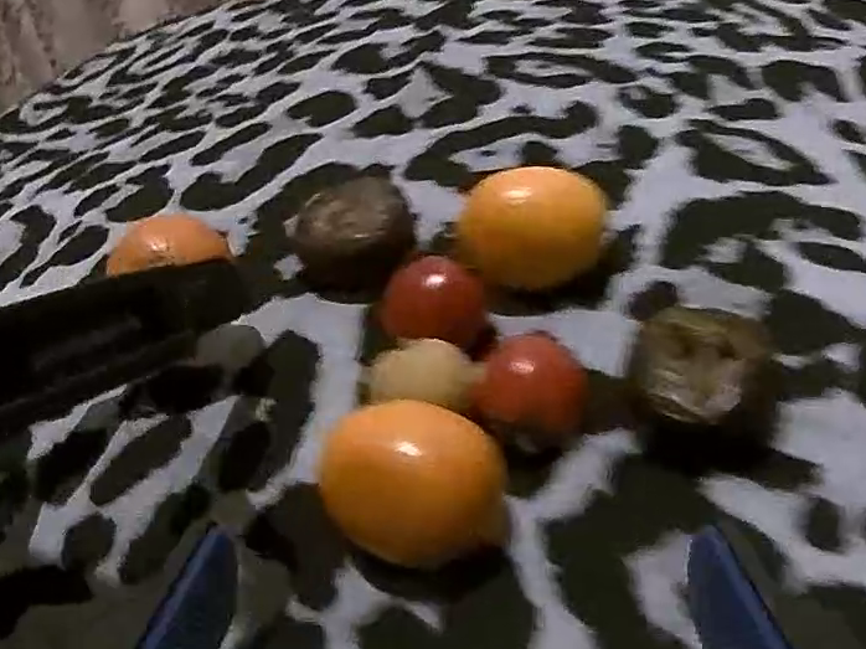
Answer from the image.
object width the large orange near [412, 483]: 4.1 cm
